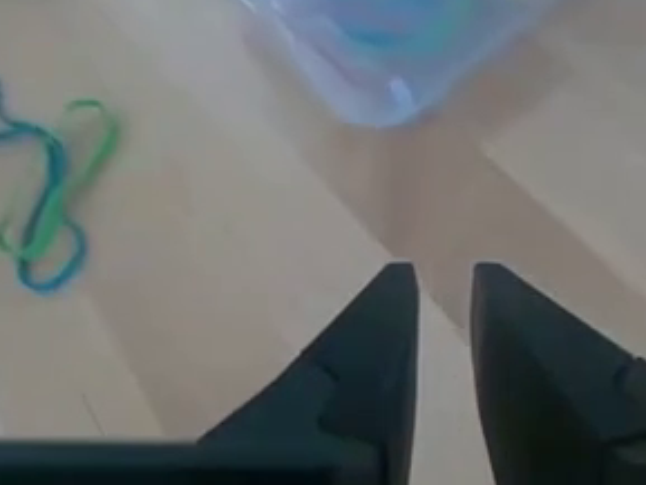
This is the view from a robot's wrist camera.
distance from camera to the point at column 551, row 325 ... 8.4 cm
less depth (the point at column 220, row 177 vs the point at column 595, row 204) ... the point at column 595, row 204
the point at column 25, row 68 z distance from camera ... 35.3 cm
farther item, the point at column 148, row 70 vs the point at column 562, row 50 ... the point at column 148, row 70
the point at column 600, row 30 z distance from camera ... 25.9 cm
